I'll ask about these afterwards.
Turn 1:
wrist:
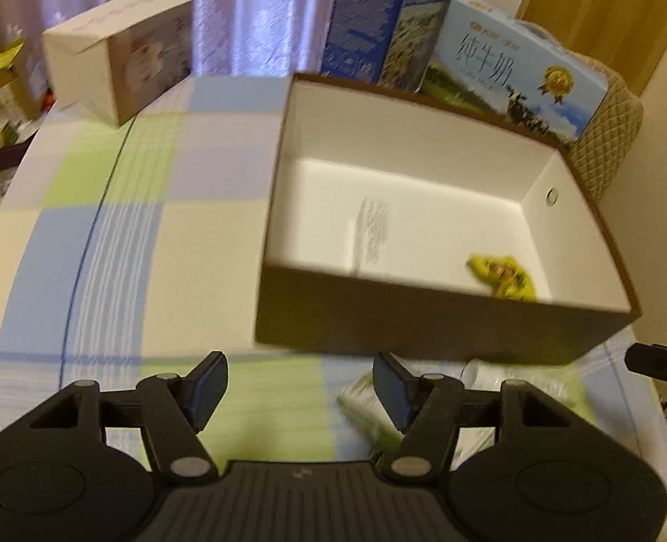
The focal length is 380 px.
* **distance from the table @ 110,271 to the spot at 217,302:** 0.108 m
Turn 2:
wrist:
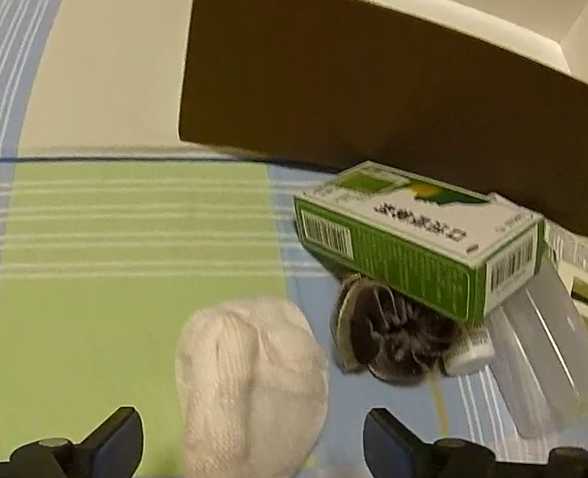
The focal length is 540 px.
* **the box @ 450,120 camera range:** 0.275 m
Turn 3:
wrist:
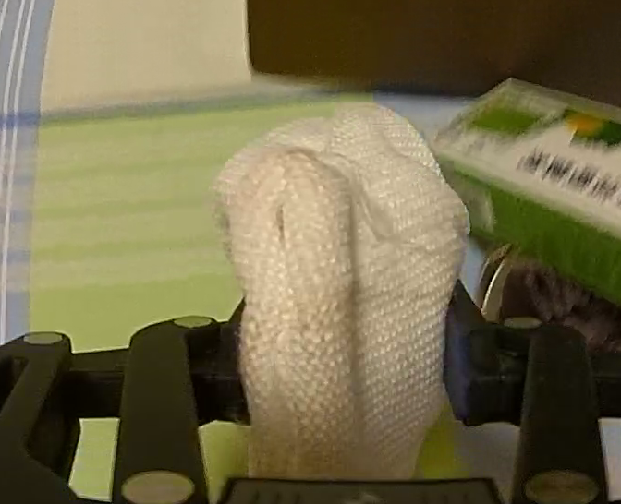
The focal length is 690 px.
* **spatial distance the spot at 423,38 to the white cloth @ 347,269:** 0.175 m
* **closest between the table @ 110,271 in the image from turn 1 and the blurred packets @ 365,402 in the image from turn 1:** the blurred packets
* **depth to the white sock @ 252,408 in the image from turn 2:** 0.178 m
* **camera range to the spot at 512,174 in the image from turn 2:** 0.307 m
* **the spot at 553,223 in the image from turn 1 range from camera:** 0.416 m
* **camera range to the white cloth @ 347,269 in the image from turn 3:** 0.108 m
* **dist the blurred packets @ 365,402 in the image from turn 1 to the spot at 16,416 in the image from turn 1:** 0.284 m
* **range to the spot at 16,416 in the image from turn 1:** 0.207 m
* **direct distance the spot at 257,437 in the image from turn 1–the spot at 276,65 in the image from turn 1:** 1.433 m
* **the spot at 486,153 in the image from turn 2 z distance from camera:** 0.294 m
